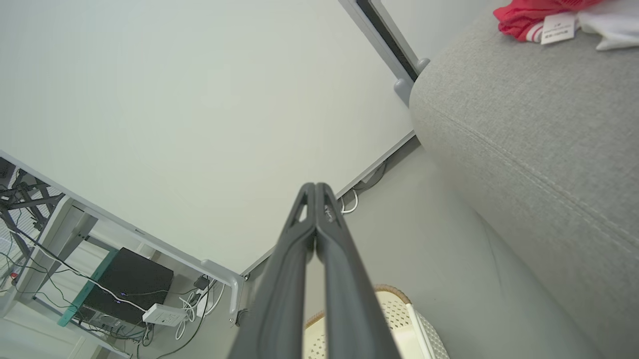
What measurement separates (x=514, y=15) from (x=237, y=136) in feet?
2.184

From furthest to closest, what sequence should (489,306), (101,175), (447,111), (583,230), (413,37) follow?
(101,175), (413,37), (489,306), (447,111), (583,230)

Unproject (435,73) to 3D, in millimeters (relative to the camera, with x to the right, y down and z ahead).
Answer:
(185, -165, 378)

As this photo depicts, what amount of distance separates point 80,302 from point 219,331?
3.486ft

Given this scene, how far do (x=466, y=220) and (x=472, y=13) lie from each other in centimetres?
54.5

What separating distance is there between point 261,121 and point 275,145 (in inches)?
3.39

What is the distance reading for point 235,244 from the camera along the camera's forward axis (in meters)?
0.959

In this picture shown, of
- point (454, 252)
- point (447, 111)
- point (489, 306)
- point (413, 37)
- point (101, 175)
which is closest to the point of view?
point (447, 111)

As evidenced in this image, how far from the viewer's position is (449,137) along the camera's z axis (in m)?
0.318

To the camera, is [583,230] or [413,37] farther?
[413,37]

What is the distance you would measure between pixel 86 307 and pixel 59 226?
91.3 centimetres

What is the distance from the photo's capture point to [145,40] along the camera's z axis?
0.580m

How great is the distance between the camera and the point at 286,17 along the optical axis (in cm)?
59.0

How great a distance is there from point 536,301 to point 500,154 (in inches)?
13.72

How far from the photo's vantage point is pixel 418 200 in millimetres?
711

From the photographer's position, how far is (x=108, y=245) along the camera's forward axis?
2.008 metres

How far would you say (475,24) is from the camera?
366 mm

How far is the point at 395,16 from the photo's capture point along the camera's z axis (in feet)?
2.021

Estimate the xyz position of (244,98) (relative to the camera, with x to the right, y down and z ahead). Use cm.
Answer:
(-20.2, -22.3, 68.0)

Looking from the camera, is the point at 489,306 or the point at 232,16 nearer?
the point at 489,306

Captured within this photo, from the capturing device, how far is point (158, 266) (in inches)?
80.20

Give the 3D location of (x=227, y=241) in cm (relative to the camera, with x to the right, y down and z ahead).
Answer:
(-34.6, 24.6, 94.7)
